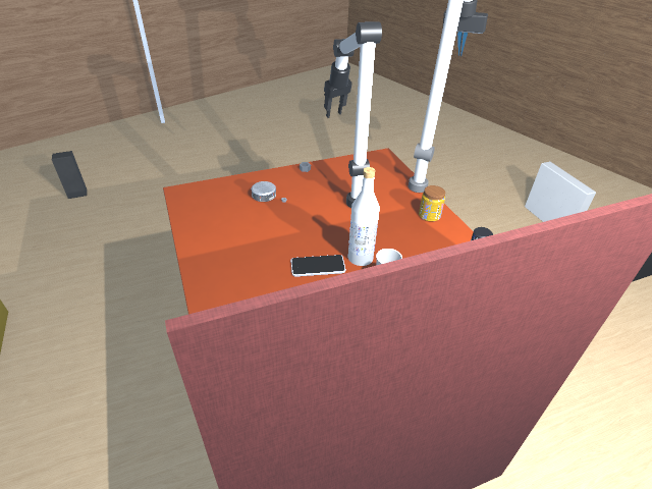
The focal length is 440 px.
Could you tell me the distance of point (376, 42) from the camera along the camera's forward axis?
1194 mm

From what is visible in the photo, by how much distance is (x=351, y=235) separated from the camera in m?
1.251

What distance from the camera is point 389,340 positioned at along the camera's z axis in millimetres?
746

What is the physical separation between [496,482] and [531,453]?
19.4 centimetres

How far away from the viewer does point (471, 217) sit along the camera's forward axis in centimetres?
282.0

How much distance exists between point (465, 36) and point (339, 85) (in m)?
0.466

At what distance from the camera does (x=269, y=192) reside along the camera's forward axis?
4.985ft

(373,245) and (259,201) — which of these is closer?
(373,245)

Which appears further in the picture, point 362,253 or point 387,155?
point 387,155

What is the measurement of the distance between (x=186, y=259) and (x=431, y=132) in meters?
0.881

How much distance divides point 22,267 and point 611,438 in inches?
114.08

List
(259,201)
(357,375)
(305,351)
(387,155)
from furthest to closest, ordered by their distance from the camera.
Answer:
(387,155)
(259,201)
(357,375)
(305,351)

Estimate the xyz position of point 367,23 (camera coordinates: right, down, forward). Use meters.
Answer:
(0.109, -0.582, 1.168)

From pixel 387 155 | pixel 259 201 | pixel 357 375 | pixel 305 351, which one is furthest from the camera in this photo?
pixel 387 155

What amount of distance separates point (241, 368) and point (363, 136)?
90.9cm

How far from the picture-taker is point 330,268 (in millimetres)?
1277

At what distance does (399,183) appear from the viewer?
1.644 m

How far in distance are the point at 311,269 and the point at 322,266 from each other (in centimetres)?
3.5

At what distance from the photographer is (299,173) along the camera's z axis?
168.1 centimetres

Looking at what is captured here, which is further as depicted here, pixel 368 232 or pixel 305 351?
pixel 368 232

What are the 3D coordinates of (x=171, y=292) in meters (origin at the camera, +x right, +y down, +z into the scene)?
(-0.790, 0.248, 2.265)

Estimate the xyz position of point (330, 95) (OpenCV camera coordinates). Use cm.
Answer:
(1.6, -52.8, 156.4)

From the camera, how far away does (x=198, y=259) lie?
130.5 centimetres
